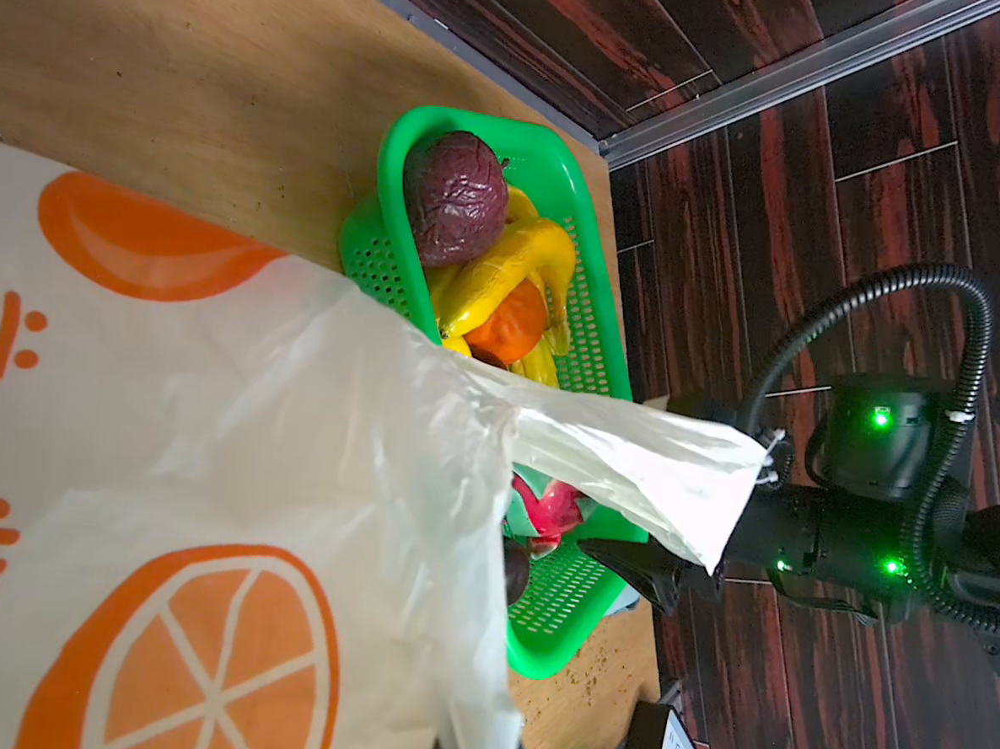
I'm curious how wide the wrinkled dark purple ball @ column 455, row 189 is. Give it in mm. A rough figure will do.

65 millimeters

